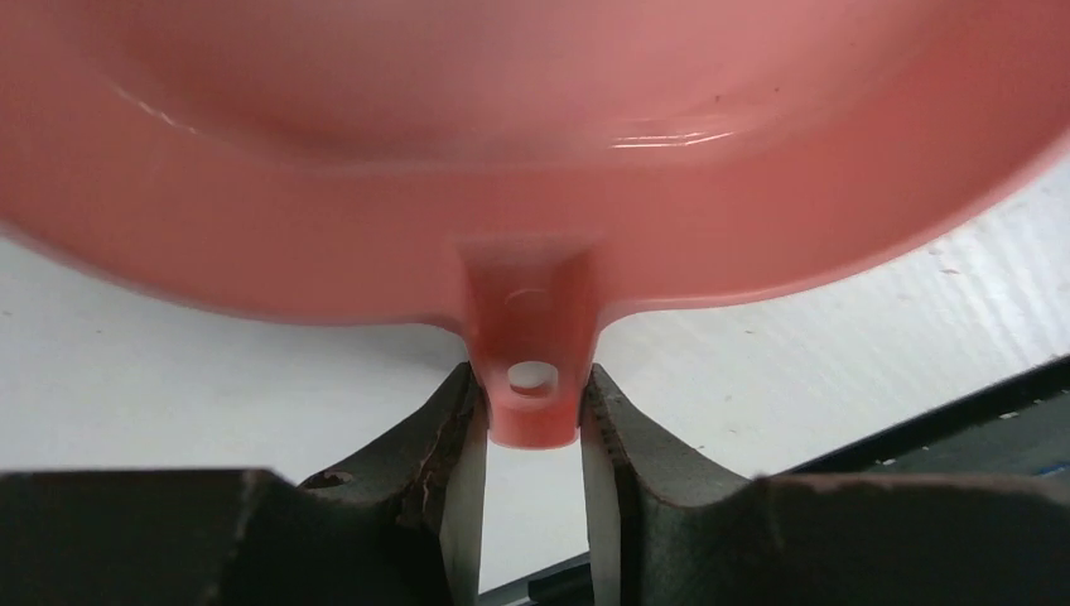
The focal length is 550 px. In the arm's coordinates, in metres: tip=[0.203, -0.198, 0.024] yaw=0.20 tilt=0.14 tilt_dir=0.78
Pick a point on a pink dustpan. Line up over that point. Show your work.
Pink dustpan: at (510, 171)
Going straight down, the gripper lands at: (537, 376)
Gap right in the picture ~ -0.003 m
Gap up in the picture ~ 0.059 m
Picture right, in the arm's axes = (cos(yaw), sin(yaw)) = (cos(0.20), sin(0.20)) = (0.980, 0.199)
Picture up, in the arm's axes = (-sin(yaw), cos(yaw)) = (-0.199, 0.980)
Move = gap right * picture right + gap up * picture up = -0.003 * (0.980, 0.199) + 0.059 * (-0.199, 0.980) = (-0.015, 0.057) m
New position = tip + move = (0.203, -0.198) + (-0.015, 0.057) = (0.188, -0.141) m
Distance to move = sqrt((-0.015)**2 + 0.057**2) = 0.059 m
Lined up to begin with (within 0.02 m)? 0.059 >= 0.02, so no
